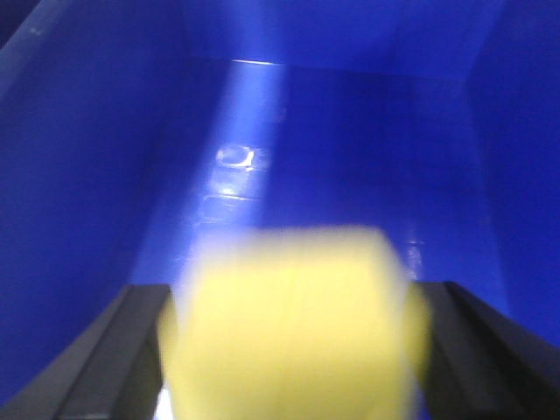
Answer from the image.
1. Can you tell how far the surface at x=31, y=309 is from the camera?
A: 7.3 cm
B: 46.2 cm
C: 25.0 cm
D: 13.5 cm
C: 25.0 cm
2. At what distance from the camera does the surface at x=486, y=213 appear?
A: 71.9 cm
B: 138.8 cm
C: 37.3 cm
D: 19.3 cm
C: 37.3 cm
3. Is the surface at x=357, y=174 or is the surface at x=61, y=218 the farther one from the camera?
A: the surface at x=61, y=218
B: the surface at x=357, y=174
B: the surface at x=357, y=174
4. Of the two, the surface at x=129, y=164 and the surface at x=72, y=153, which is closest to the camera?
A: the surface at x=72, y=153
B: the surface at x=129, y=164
A: the surface at x=72, y=153
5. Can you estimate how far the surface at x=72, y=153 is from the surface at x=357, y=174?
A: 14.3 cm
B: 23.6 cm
B: 23.6 cm
